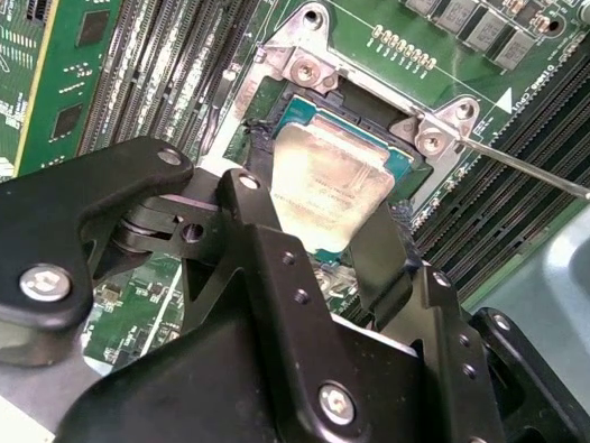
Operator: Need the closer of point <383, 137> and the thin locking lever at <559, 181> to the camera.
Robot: That's the thin locking lever at <559, 181>.
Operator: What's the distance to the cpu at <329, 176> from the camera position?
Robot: That's 14.6 centimeters.
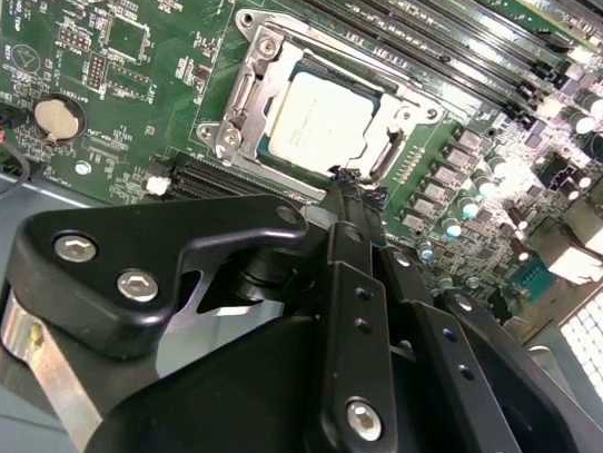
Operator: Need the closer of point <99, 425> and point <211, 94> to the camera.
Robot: That's point <99, 425>.
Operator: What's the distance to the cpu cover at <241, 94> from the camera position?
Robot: That's 20.2 centimeters.
